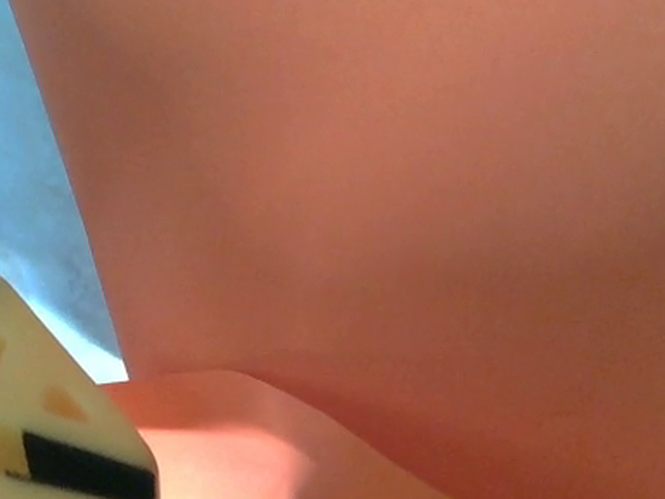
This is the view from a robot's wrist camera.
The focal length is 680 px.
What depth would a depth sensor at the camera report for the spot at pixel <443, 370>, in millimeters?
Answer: 66 mm
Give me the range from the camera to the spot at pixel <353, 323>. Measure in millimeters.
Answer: 72 mm
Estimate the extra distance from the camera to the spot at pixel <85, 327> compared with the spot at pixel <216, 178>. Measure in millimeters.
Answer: 36 mm
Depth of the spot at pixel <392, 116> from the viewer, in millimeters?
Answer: 63 mm
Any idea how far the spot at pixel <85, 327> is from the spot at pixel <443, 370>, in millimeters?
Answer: 74 mm
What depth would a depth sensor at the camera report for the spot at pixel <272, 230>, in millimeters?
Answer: 77 mm
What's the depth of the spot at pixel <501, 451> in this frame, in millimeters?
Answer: 64 mm
